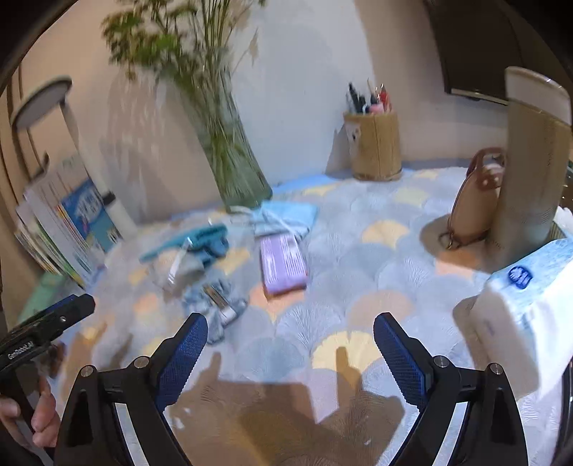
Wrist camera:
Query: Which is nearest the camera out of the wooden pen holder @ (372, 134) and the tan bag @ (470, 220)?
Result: the tan bag
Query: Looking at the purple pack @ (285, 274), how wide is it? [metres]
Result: 0.042 m
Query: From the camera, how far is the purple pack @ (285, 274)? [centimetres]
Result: 20.6 cm
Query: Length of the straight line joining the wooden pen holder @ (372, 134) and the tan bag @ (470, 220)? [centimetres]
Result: 19.0 cm
